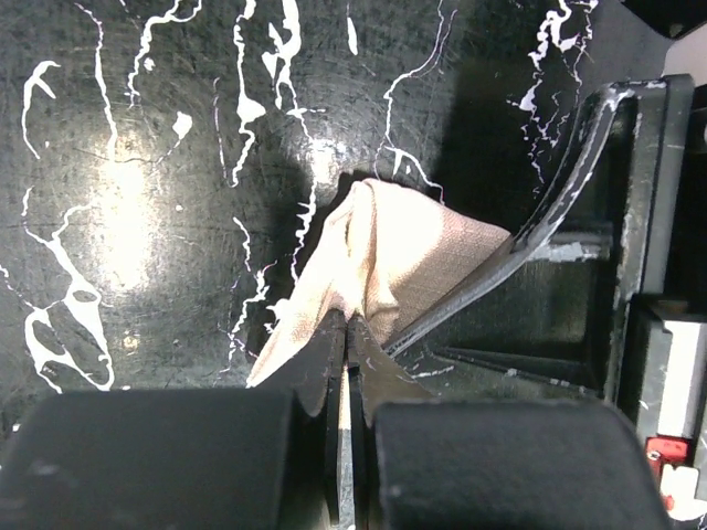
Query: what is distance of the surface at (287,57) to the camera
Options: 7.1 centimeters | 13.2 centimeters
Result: 13.2 centimeters
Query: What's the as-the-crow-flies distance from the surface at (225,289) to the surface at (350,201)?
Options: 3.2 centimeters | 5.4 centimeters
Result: 5.4 centimeters
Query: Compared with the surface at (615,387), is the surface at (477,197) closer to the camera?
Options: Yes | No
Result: No
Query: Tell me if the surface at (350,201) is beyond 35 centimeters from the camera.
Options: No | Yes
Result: No
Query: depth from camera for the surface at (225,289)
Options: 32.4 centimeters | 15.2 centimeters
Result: 15.2 centimeters
